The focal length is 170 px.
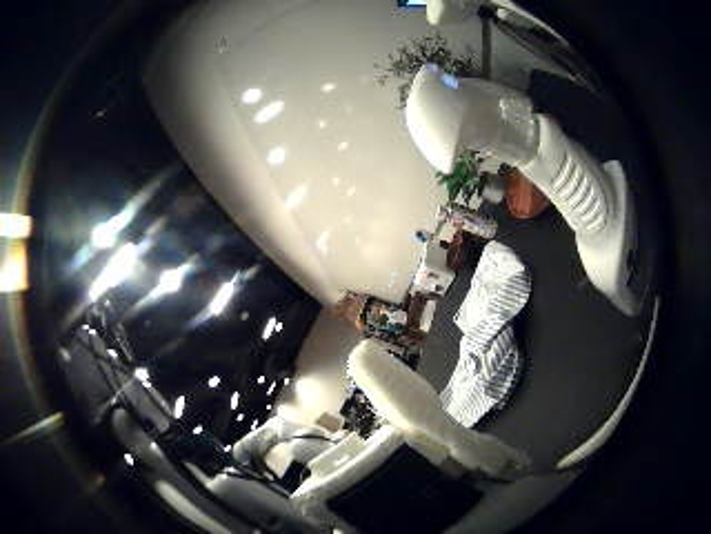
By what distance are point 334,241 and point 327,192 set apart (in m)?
0.583

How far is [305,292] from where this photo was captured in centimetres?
494.5

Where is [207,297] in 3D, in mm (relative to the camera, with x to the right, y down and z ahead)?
(-2786, 639, 2548)

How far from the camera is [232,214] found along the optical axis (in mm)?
2664

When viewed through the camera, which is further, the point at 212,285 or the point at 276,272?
the point at 276,272

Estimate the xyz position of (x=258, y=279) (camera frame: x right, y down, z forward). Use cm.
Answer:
(-217.0, 36.0, 354.4)

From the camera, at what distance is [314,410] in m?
4.067

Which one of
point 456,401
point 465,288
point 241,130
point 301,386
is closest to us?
point 456,401

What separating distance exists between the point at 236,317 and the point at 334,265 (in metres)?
2.754

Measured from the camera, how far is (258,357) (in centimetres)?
370.0

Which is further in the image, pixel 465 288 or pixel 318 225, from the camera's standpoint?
pixel 318 225

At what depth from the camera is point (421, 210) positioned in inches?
38.24

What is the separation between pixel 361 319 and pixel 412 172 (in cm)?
221.0

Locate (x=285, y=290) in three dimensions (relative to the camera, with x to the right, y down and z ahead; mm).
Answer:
(-1820, 714, 4282)

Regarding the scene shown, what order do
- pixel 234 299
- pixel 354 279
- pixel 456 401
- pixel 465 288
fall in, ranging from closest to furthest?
pixel 456 401, pixel 465 288, pixel 354 279, pixel 234 299

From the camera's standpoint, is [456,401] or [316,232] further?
[316,232]

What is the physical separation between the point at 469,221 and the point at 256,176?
2128 millimetres

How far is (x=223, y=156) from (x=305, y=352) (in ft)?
17.889

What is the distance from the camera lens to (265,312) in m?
3.794

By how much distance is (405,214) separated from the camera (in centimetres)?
105.1

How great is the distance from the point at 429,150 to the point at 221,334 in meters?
4.229

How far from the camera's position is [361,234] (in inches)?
55.09

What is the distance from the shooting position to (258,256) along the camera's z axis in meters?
3.463
